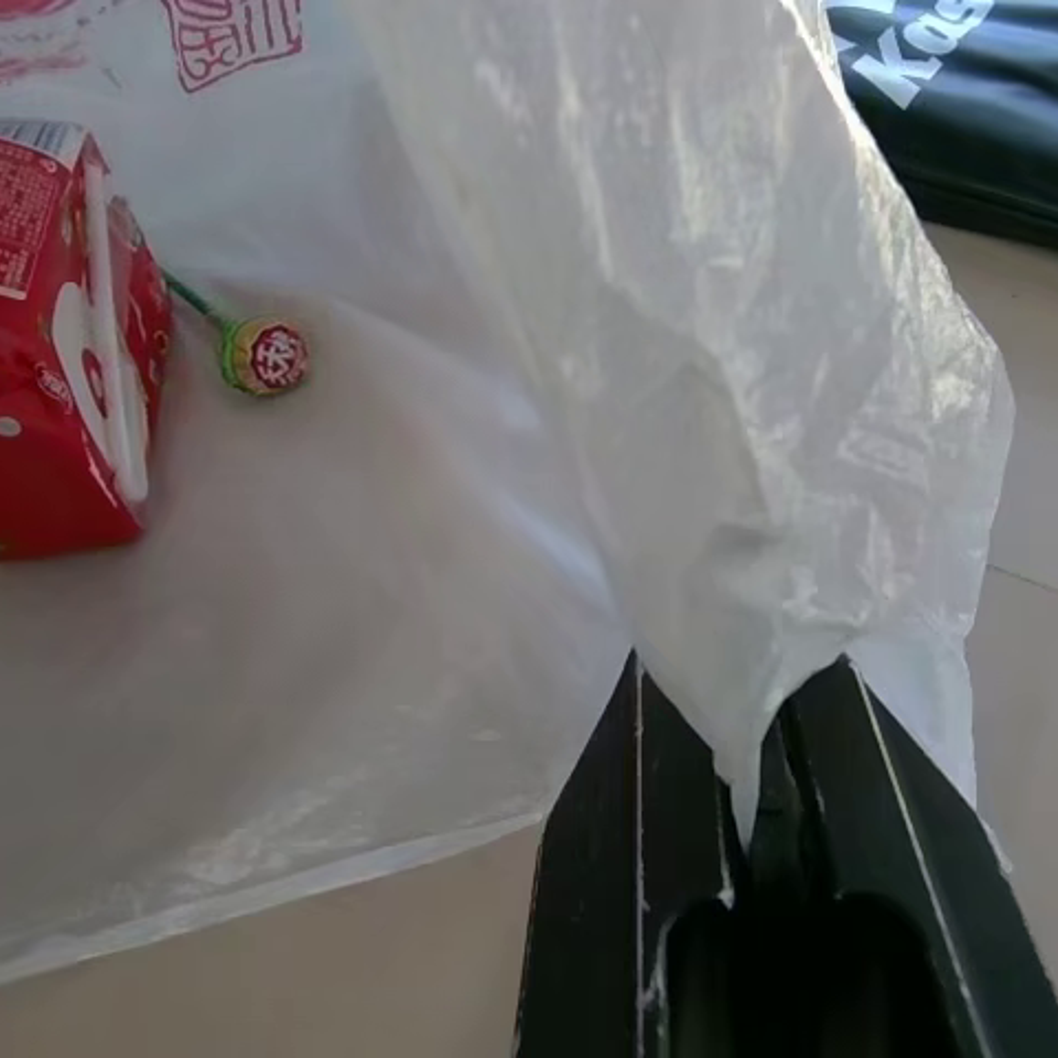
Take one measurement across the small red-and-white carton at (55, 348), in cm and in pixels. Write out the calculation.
Real span ≈ 11.3 cm
Edge pixels: (55, 122), (55, 556)
Apparent span = 556 - 122 = 434 px
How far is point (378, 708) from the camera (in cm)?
20.1
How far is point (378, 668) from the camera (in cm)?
20.7
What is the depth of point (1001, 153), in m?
0.308
